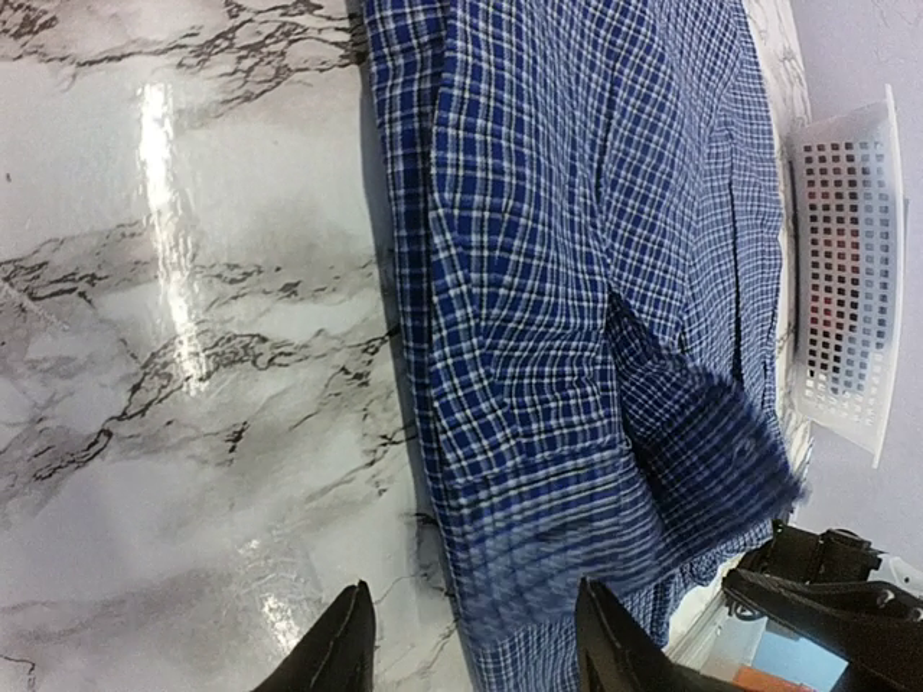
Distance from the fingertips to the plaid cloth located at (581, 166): 13.2 cm.
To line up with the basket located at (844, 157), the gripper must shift right.
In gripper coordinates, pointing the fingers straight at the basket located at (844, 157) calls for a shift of 30.6 cm right and 11.2 cm up.
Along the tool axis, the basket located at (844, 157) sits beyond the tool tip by 27.5 cm.
